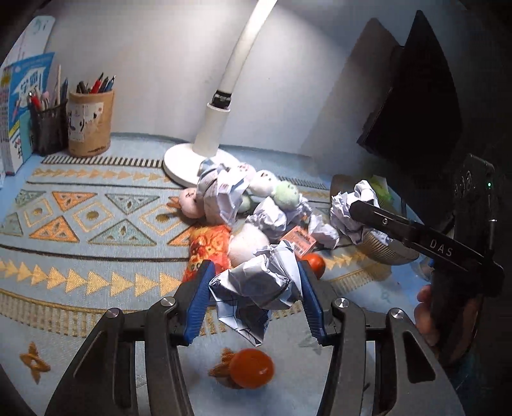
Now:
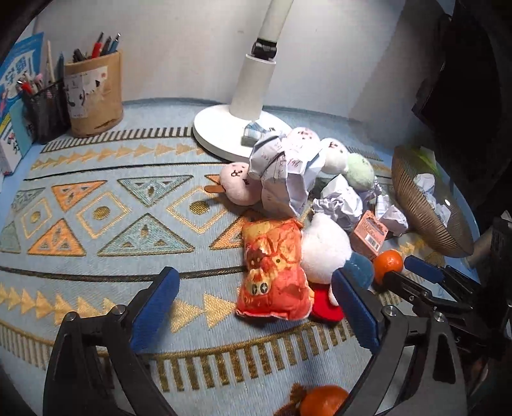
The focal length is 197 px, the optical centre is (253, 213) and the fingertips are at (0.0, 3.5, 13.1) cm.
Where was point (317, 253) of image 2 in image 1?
[241, 249]
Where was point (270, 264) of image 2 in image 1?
[204, 251]
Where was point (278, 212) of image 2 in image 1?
[215, 222]
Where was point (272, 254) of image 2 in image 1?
[206, 245]
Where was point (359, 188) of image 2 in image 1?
[284, 206]
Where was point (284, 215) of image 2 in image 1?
[219, 223]
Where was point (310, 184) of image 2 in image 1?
[238, 201]
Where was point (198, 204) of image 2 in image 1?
[161, 216]
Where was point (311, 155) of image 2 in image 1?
[236, 181]
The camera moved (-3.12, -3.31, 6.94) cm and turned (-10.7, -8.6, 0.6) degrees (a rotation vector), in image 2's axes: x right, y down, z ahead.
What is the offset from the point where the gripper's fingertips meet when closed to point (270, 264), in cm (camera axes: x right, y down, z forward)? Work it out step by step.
In image 1: (204, 251)
Lens distortion: small
Corrected for the turn = (204, 251) rotated by (10.7, 8.6, -0.6) degrees = (235, 214)
Shift in y = 214 - 264 = -50 px
Pixels from centre = 214 - 213 = 1 px
Depth = (focal length * move down - pixels from centre * move ahead) / shift = (197 * (-3.31) - 1 * 6.94) / (-50) = (-652.07 - 6.94) / (-50) = -659.01 / (-50) = 13.2 cm
Right of the camera = (x - centre x) * depth / focal length = (270 - 253) * 13.2 / 197 = 1.1 cm
Down from the camera = (y - centre y) * depth / focal length = (264 - 213) * 13.2 / 197 = 3.4 cm
Offset = (right, down, depth) - fingertips = (1.1, 3.4, 13.2) - (0.0, 3.5, 13.1) = (1.1, -0.1, 0.1) cm
Between the fingers? yes
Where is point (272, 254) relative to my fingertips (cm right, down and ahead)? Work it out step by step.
In image 1: (206, 245)
Lens distortion: small
Corrected for the turn = (206, 245) rotated by (10.7, 8.6, -0.6) degrees = (237, 208)
Shift in y = 208 - 254 = -46 px
Pixels from centre = 208 - 213 = -5 px
Depth = (focal length * move down - pixels from centre * move ahead) / shift = (197 * (-3.31) - (-5) * 6.94) / (-46) = (-652.07 - (-34.7)) / (-46) = -617.37 / (-46) = 13.4 cm
Right of the camera = (x - centre x) * depth / focal length = (272 - 253) * 13.4 / 197 = 1.3 cm
Down from the camera = (y - centre y) * depth / focal length = (254 - 213) * 13.4 / 197 = 2.8 cm
Offset = (right, down, depth) - fingertips = (1.3, 2.8, 13.4) - (0.0, 3.5, 13.1) = (1.3, -0.7, 0.3) cm
Between the fingers? maybe
